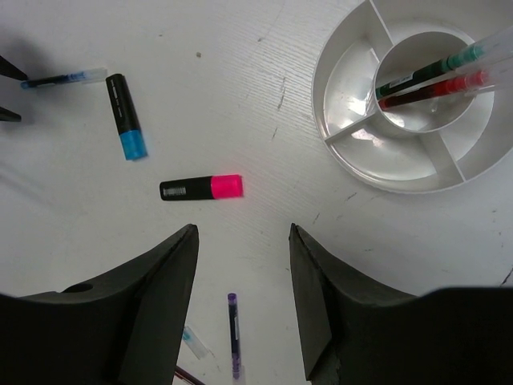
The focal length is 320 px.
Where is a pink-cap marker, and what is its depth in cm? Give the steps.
Position in the image: (200, 188)
Endpoints: (200, 177), (202, 200)
Apparent size = √((202 - 200)² + (200 - 177)²) = 23 px
Real size ≈ 2.6 cm
Depth = focal length × real size / apparent size = 320 × 2.6 / 23 = 36.2 cm
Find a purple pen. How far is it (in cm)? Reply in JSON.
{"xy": [233, 332], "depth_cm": 39.5}
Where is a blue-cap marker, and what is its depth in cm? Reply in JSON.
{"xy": [126, 115], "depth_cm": 38.4}
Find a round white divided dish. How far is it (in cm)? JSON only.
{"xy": [417, 172], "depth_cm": 29.0}
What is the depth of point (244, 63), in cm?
34.6
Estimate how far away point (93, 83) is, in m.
0.41
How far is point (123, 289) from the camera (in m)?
0.07
